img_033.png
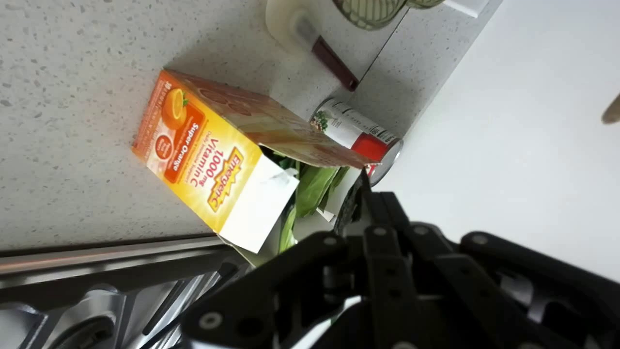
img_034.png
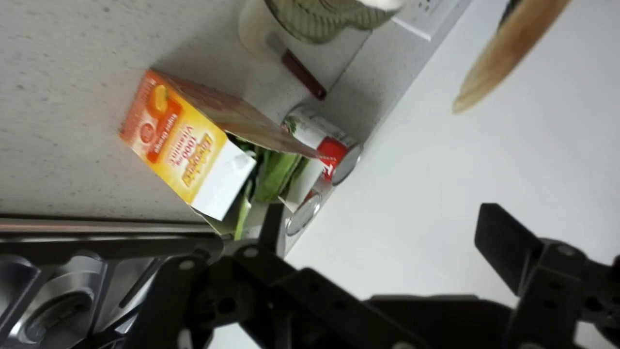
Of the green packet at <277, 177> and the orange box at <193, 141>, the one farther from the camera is the green packet.
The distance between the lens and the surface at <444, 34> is 552mm.
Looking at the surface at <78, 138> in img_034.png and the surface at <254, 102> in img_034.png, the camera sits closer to the surface at <78, 138> in img_034.png.
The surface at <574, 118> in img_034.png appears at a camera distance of 490mm.
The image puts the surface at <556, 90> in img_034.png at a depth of 499mm.
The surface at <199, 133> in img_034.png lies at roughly 272mm from the camera.
